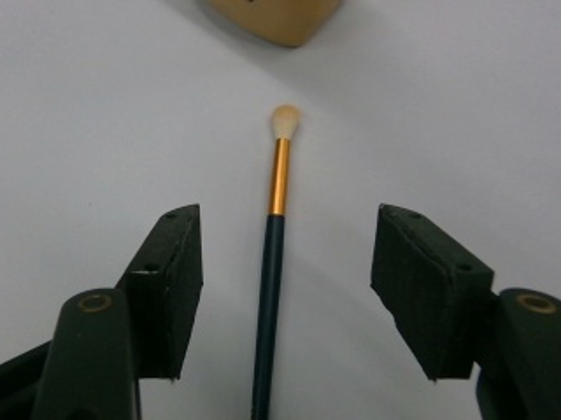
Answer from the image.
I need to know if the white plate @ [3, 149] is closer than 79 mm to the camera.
I don't see a white plate.
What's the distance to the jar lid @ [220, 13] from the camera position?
I'd need a view that shows the jar lid, and this one doesn't.
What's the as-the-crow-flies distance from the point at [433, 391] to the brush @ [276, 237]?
82 mm
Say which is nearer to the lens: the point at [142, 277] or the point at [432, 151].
the point at [142, 277]
